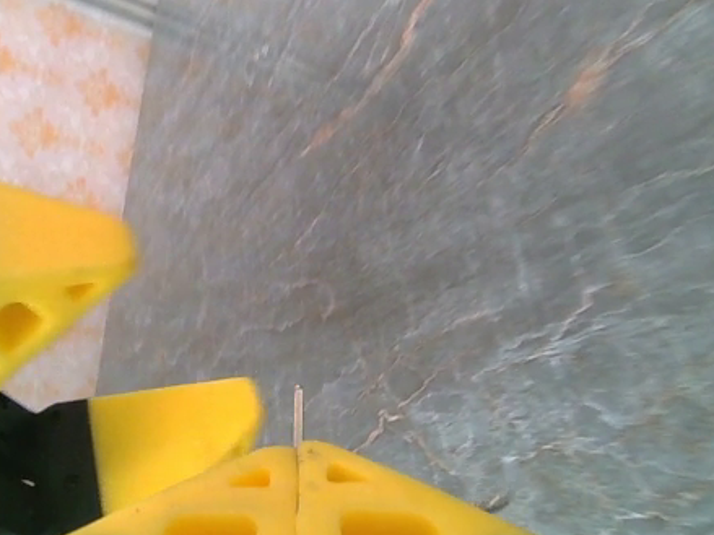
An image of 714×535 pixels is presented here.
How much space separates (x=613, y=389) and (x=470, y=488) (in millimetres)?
65

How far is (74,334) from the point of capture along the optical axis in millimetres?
686

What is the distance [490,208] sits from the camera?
0.247 m

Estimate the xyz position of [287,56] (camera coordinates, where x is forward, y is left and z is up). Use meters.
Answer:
(0.412, 0.046, 0.140)

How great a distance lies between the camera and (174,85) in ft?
1.964

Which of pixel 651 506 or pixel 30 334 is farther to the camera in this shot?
pixel 651 506

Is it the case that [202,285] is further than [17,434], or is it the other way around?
[202,285]

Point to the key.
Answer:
(298, 412)

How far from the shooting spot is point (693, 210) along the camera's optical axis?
0.612ft

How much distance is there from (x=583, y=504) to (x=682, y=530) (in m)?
0.028

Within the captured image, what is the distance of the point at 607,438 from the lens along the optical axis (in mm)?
195

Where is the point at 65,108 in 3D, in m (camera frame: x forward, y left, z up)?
(0.708, 0.341, 0.187)

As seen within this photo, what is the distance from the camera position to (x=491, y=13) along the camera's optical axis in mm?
264

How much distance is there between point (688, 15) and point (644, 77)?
0.068ft

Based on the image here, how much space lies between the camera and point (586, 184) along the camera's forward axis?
21.6cm

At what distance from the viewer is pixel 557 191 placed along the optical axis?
22.4 centimetres

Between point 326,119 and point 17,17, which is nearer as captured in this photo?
point 326,119

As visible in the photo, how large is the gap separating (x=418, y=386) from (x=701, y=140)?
0.133 m
